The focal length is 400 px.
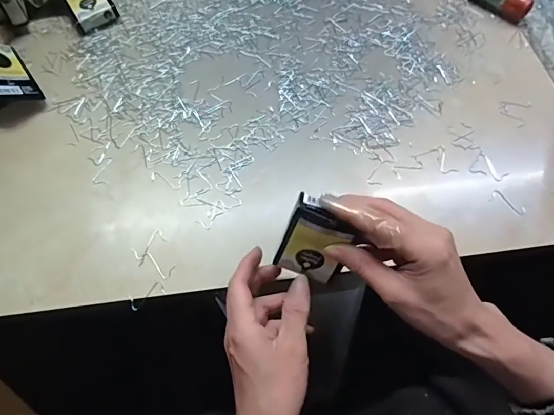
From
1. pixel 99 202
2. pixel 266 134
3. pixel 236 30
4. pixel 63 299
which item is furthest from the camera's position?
pixel 236 30

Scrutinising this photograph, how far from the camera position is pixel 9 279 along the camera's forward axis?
0.372 meters

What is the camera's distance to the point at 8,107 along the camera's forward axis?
1.468ft

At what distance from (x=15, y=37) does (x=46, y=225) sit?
28.9 centimetres

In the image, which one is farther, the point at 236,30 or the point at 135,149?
the point at 236,30

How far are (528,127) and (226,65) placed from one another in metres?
0.360

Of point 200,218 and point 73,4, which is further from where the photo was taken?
point 73,4

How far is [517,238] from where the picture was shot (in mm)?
427

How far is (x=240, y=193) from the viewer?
426 millimetres

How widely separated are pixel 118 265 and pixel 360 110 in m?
0.319

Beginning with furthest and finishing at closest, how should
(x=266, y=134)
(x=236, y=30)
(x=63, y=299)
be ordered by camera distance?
(x=236, y=30) > (x=266, y=134) > (x=63, y=299)

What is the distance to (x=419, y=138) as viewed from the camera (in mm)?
467

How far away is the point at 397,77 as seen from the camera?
503 millimetres

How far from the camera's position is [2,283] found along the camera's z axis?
1.214 ft

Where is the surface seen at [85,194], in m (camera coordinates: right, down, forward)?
(-0.207, -0.015, 0.415)

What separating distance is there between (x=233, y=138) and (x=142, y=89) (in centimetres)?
13.4

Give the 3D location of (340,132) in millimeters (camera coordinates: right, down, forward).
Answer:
(69, -86, 465)

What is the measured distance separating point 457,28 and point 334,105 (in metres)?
0.211

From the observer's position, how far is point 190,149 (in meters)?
0.445

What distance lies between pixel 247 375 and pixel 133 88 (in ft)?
1.171

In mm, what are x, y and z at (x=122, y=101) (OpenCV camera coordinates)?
(-187, -128, 467)

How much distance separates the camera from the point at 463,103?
1.612 ft

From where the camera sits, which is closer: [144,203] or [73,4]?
[144,203]
